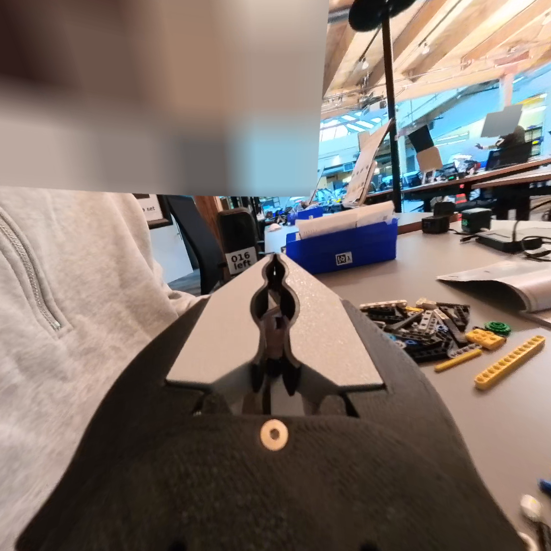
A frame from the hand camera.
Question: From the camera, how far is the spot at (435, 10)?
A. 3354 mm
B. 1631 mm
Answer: A. 3354 mm

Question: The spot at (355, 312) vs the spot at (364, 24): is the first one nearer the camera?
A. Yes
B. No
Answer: A. Yes

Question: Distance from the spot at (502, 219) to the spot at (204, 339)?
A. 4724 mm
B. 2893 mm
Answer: B. 2893 mm

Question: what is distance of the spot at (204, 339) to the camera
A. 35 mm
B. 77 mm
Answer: B. 77 mm

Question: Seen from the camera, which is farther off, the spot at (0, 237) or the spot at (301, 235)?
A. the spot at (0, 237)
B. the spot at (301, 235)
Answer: B. the spot at (301, 235)

